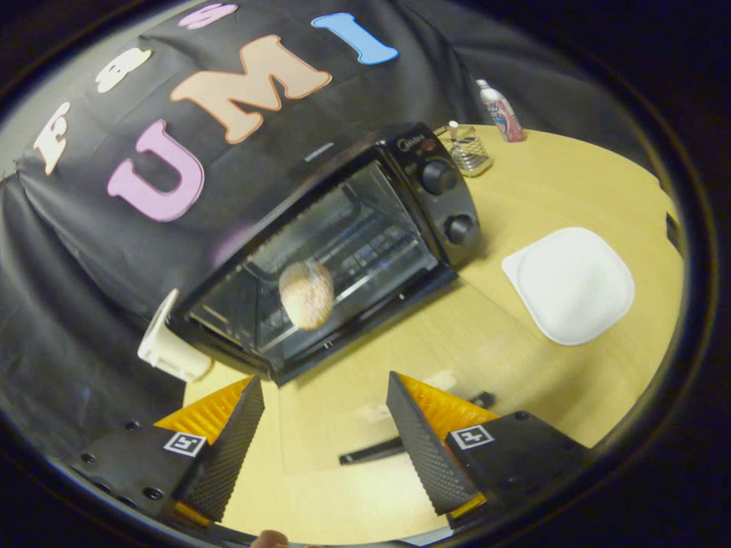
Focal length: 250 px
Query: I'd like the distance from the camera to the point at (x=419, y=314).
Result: Around 28.3 cm.
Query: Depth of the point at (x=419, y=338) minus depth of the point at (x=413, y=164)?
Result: It's 6.2 cm farther away.
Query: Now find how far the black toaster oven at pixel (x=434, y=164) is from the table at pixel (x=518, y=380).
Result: Estimated: 23.3 cm.
